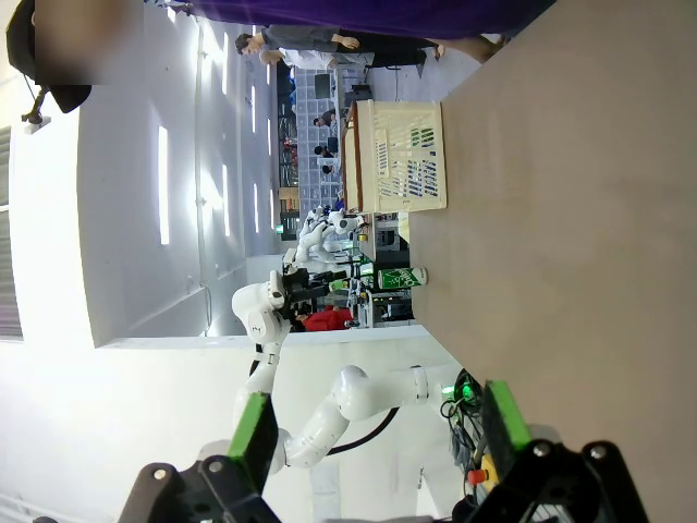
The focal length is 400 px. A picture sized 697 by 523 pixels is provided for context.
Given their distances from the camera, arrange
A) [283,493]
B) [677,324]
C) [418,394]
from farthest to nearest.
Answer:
[283,493] → [418,394] → [677,324]

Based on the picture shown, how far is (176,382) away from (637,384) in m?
1.616

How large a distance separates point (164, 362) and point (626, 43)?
173.8 cm

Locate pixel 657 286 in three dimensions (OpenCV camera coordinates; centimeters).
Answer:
(27.9, 1.1, 27.1)

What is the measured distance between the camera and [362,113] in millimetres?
793

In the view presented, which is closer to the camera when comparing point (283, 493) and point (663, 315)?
point (663, 315)

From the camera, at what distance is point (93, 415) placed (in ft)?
5.082

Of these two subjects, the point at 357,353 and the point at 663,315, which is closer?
the point at 663,315

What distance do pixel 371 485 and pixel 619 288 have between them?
58.35 inches

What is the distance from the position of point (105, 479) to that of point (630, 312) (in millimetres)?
2147

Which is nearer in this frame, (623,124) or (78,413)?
(623,124)

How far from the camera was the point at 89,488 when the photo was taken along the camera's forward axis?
1544 mm

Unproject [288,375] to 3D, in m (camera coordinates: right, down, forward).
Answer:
(-0.209, 0.401, 1.527)

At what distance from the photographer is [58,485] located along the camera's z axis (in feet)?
5.078

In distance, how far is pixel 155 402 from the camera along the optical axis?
153.8 cm

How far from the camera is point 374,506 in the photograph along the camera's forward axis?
1.516 m

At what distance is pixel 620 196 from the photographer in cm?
31.4

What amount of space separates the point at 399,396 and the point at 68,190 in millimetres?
2078

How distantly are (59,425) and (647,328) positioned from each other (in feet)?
7.378

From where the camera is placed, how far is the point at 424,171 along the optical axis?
0.807 meters

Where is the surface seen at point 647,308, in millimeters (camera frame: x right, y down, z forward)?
(280, 32, 285)

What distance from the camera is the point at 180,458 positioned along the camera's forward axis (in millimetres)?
1529

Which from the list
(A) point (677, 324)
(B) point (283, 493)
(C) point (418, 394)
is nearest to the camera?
(A) point (677, 324)
